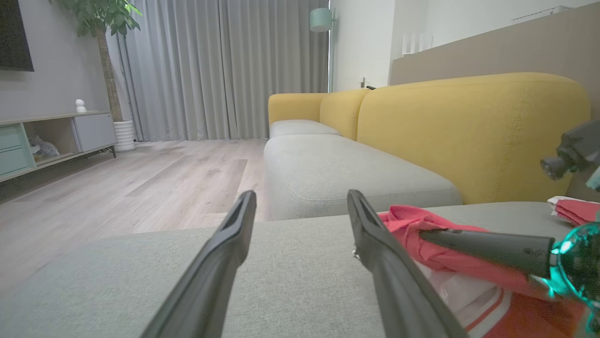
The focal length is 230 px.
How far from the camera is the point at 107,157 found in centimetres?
244.0

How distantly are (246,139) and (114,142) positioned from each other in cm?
164.8

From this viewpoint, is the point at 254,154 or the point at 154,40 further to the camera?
the point at 154,40

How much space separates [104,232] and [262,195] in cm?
80.9

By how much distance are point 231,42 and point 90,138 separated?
84.02 inches

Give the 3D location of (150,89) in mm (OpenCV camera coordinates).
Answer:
(-2123, -1265, 3198)

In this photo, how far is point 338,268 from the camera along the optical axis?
0.290m

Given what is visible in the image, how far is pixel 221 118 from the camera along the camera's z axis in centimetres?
344.1

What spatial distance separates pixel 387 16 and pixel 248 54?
213.4cm

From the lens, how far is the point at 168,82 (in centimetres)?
320.3

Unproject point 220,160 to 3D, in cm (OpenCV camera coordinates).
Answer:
(-79.6, -18.6, 229.4)

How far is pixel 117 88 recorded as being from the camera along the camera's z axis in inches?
118.54

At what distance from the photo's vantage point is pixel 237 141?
10.964 feet

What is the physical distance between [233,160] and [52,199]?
4.362 feet

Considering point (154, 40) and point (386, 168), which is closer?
point (386, 168)

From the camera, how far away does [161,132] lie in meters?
3.375

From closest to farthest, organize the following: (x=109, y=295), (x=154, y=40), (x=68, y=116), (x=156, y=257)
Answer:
(x=109, y=295)
(x=156, y=257)
(x=68, y=116)
(x=154, y=40)

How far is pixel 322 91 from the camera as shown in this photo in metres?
3.516

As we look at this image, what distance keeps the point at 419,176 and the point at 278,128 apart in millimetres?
1556

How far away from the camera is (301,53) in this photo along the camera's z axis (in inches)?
130.54

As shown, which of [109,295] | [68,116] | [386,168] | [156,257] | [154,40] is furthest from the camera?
[154,40]

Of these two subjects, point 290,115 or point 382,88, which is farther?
point 290,115

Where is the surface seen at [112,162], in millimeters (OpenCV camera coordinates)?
(-1881, -167, 2253)
